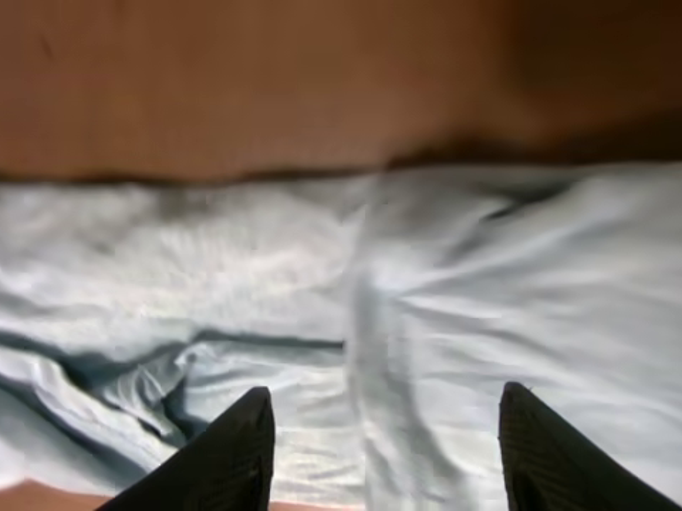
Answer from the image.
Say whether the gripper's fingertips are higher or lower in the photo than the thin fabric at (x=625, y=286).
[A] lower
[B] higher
A

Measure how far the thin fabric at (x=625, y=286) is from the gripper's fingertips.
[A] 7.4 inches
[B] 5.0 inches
B

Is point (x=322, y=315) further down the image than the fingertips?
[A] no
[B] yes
A

